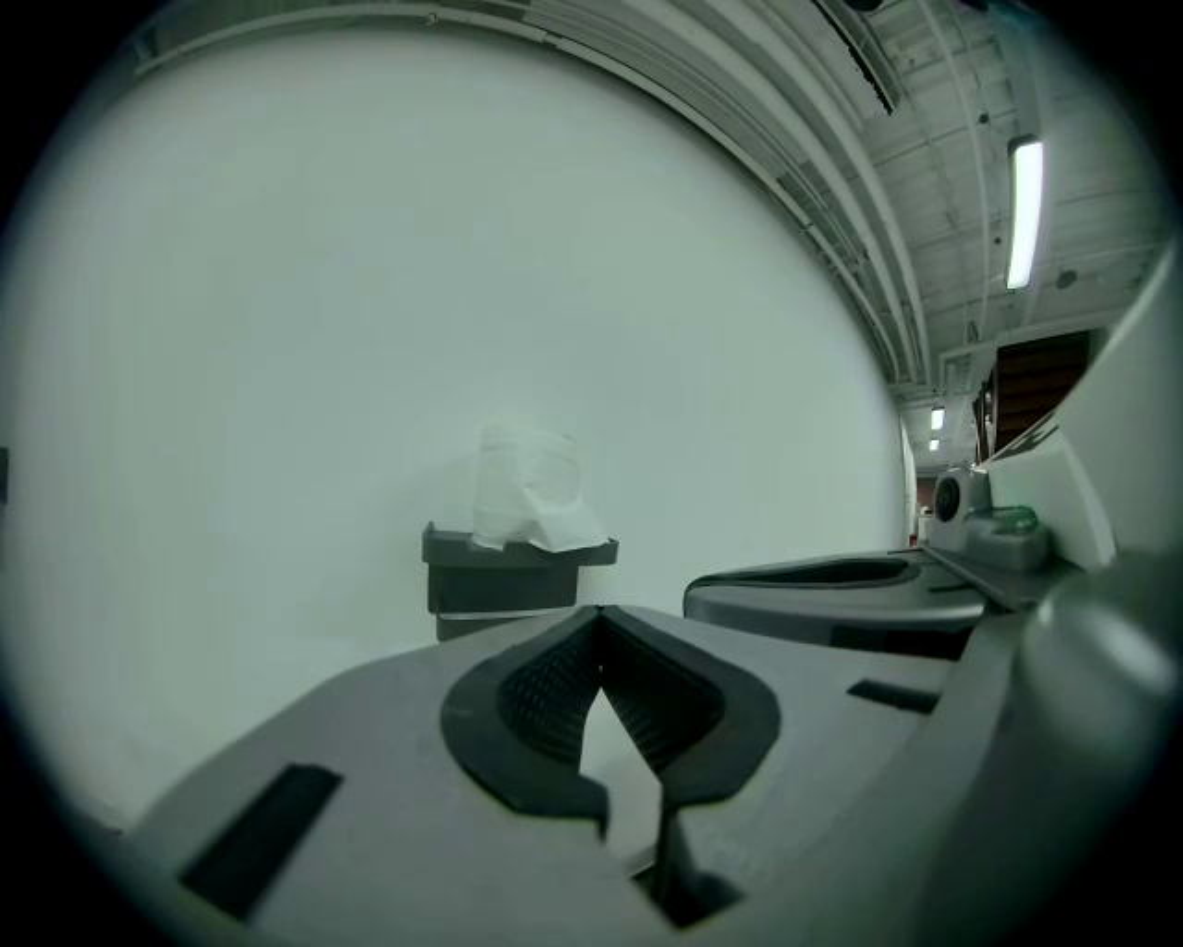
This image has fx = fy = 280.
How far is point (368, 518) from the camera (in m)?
0.231
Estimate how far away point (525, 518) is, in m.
0.208
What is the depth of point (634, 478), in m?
0.377
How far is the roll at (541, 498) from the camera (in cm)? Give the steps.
Real size ≈ 9.6 cm
Edges: (539, 547), (546, 427)
Apparent size = √((546 - 539)² + (547 - 427)²) = 120 px
Distance = focal length × real size / apparent size = 280 × 9.6 / 120 = 22.4 cm
